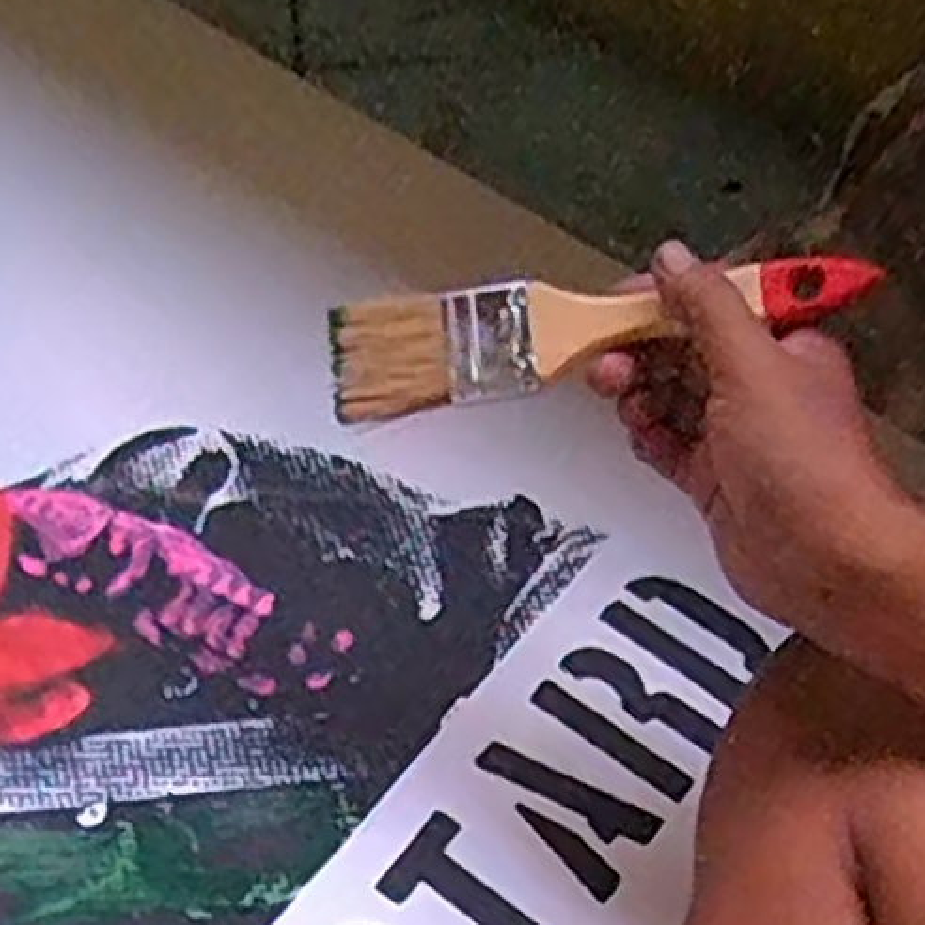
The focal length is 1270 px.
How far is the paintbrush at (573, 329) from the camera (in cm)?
42.1
